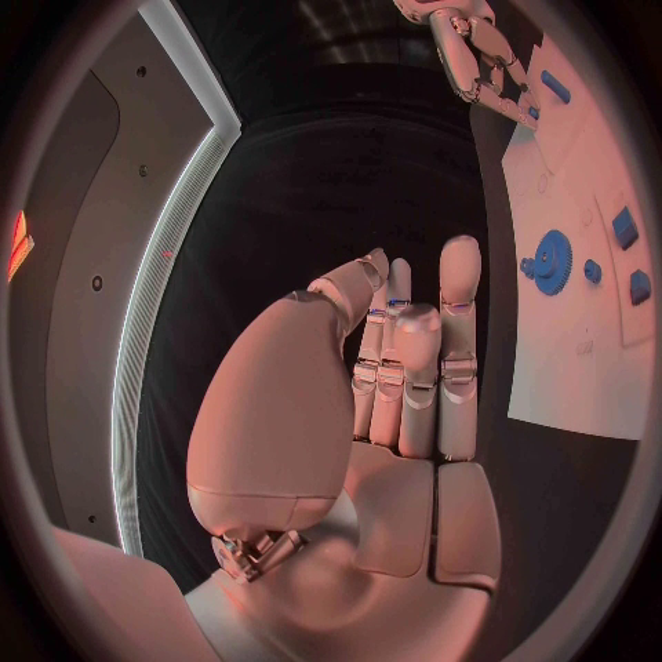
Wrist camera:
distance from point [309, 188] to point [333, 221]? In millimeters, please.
A string stretched from point [309, 188] to point [333, 221] would measure 217 millimetres.
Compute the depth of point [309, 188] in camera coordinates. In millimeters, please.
The camera is separated from point [309, 188] by 746 millimetres.
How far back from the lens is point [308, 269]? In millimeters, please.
From the viewpoint of this photo, point [308, 269] is 665 millimetres away.
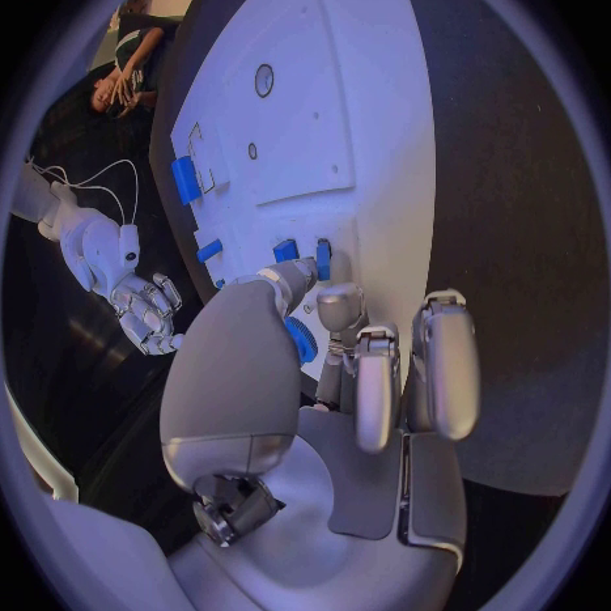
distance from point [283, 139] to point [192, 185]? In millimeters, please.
A string stretched from point [283, 139] to point [192, 185] would measure 178 millimetres.
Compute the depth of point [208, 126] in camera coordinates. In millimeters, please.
The camera is separated from point [208, 126] by 135 millimetres.
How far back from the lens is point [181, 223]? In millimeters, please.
From the viewpoint of this photo, point [181, 223] is 363 millimetres away.
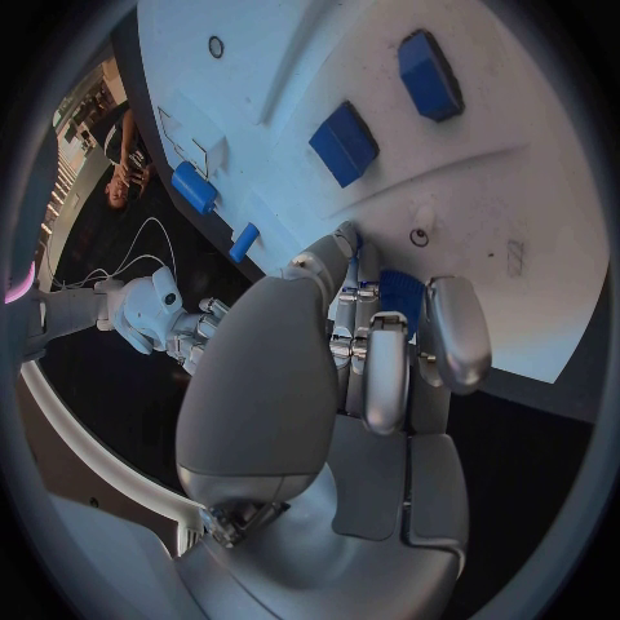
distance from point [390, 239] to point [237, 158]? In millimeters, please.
A string stretched from point [390, 239] to point [237, 158] would measure 133 millimetres.
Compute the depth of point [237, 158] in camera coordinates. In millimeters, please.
The camera is separated from point [237, 158] by 120 millimetres.
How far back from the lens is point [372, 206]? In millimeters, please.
From the viewpoint of this photo, point [372, 206] is 92 millimetres away.
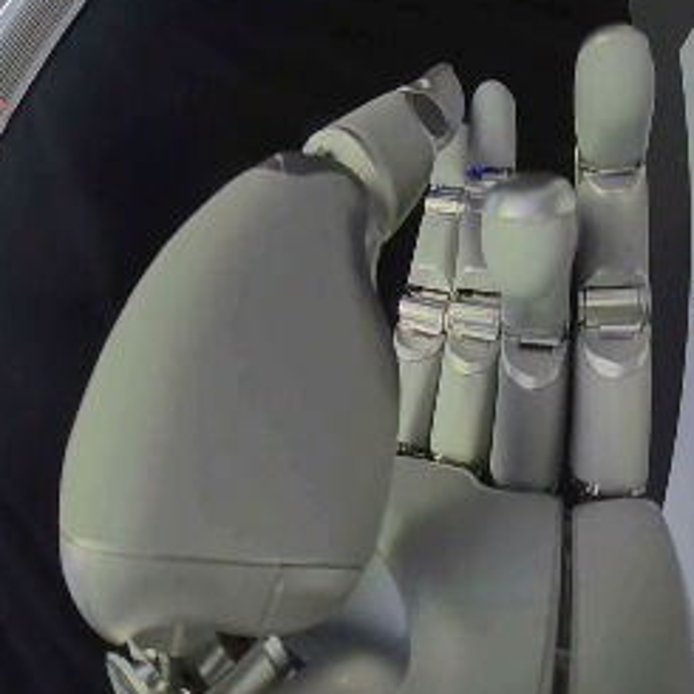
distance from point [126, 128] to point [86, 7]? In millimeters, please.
A string stretched from point [126, 128] to point [86, 7] would measure 685 millimetres.
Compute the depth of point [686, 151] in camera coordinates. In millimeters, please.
The camera is separated from point [686, 151] by 240 millimetres.
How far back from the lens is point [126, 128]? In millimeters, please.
From the viewpoint of this photo, point [126, 128] is 761 millimetres away.
